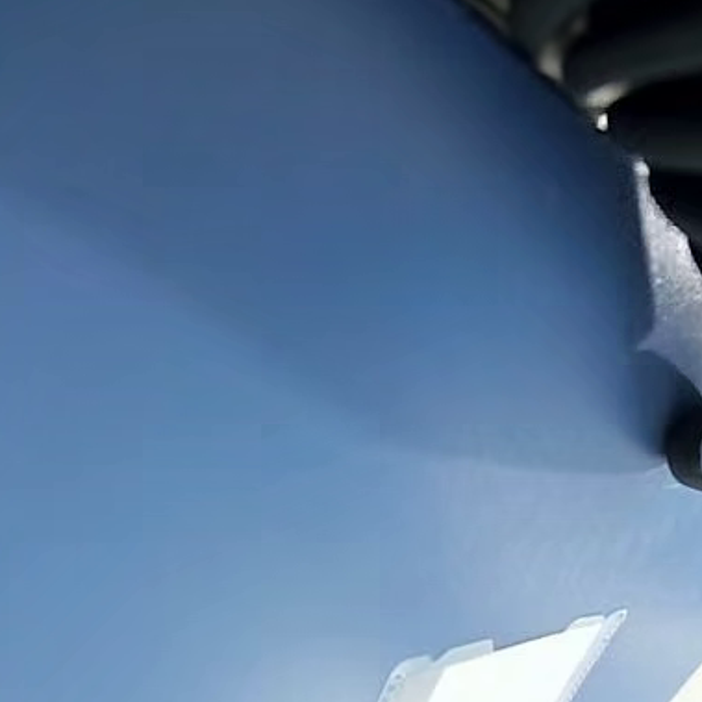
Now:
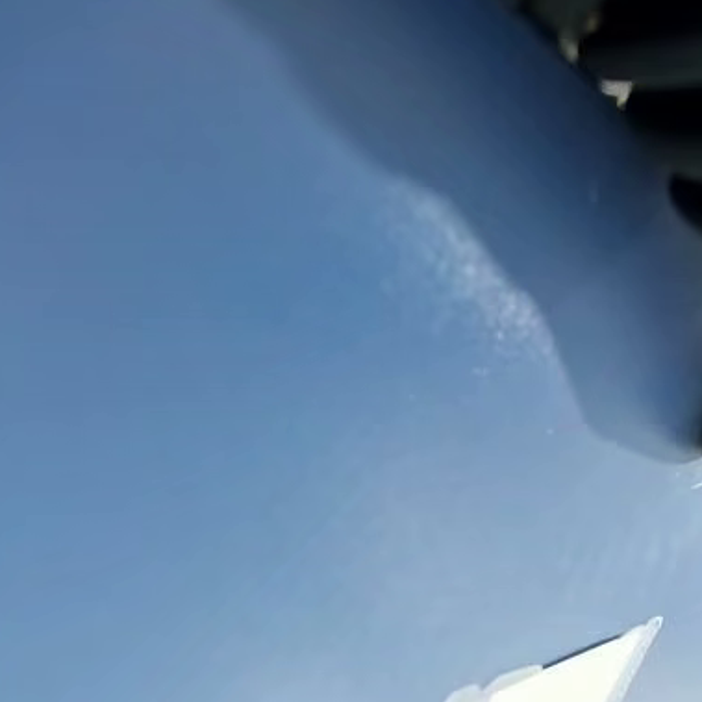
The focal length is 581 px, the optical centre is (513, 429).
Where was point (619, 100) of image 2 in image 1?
on the gripper
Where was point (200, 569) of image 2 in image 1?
out of view
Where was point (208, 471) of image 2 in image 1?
out of view
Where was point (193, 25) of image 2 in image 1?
out of view
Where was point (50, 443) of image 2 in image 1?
out of view
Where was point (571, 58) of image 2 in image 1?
on the gripper
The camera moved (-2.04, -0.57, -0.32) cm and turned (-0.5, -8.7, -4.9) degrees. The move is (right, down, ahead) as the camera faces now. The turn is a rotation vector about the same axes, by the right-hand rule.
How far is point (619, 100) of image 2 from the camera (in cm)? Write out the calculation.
Match in image 1: it moves with the camera, so can't triangulate
Depth: about 6.7 cm
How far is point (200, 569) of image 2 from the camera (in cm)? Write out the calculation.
Match in image 1: out of view, so can't triangulate
Depth: about 6.8 cm
